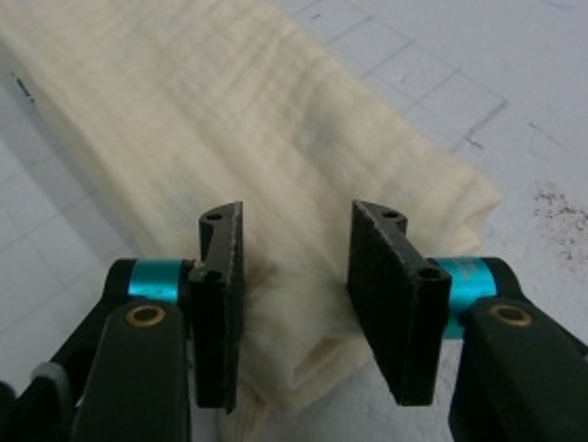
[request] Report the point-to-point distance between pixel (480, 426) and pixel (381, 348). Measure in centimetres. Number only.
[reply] 2.0
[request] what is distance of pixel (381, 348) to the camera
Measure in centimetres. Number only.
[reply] 8.1
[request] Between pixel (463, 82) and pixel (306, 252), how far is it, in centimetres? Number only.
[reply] 9.8
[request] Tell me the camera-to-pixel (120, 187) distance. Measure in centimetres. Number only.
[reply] 11.4
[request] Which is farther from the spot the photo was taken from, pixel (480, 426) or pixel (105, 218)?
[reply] pixel (105, 218)
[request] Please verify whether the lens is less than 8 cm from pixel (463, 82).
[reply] no
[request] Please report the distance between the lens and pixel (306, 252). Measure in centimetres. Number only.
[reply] 10.2
